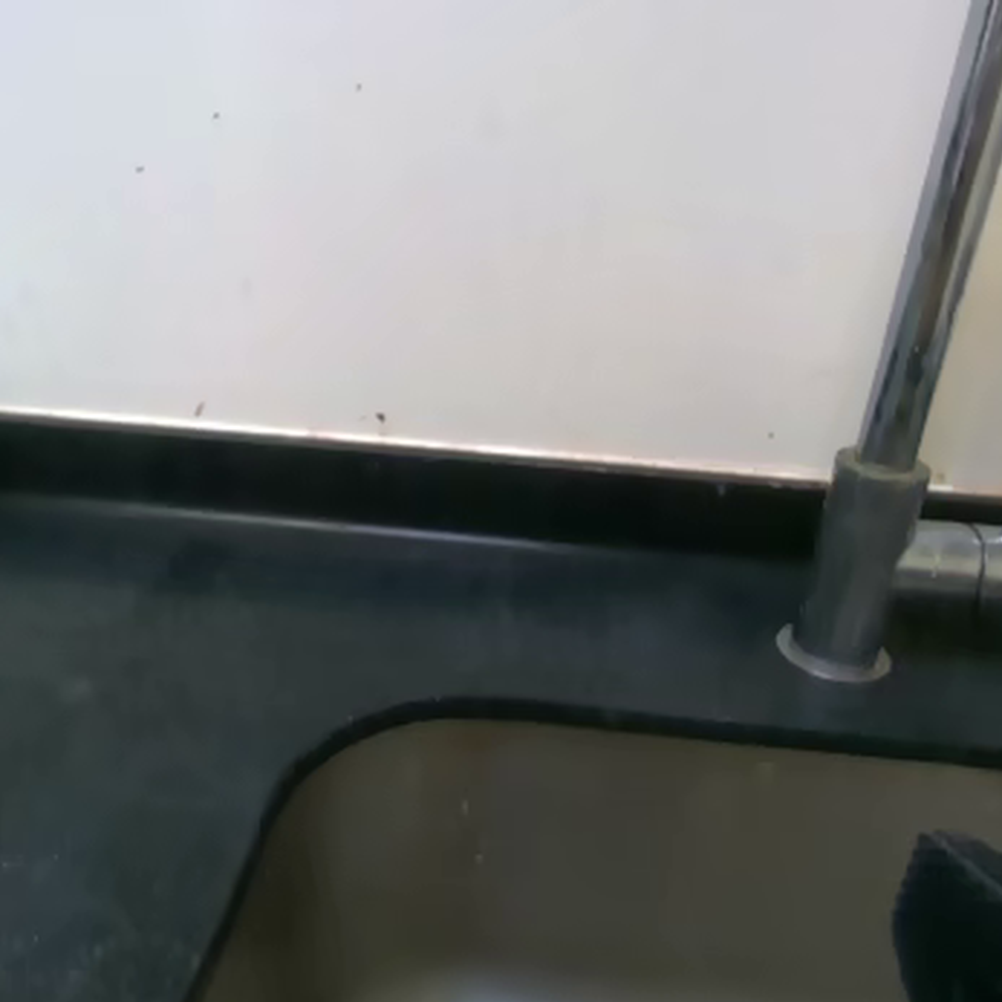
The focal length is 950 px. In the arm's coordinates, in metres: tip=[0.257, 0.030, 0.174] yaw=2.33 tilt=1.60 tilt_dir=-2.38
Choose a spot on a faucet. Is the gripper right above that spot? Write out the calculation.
Faucet: pixel (890, 552)
Going straight down, the gripper lands: below the picture
Offset right in the picture: about 0.171 m
Offset up in the picture: about 0.258 m
Picture right, in the arm's axes = (cos(yaw), sin(yaw)) = (cos(2.33), sin(2.33)) = (-0.688, 0.725)
Picture up, in the arm's axes = (-sin(yaw), cos(yaw)) = (-0.725, -0.688)
Move = offset right * picture right + offset up * picture up = 0.171 * (-0.688, 0.725) + 0.258 * (-0.725, -0.688) = (-0.305, -0.054) m
Target = tip + move = (0.257, 0.030) + (-0.305, -0.054) = (-0.048, -0.024) m
Distance to move = sqrt((-0.305)^2 + (-0.054)^2) = 0.310 m
Lined up (within 0.02 m)? 0.310 >= 0.02, so no
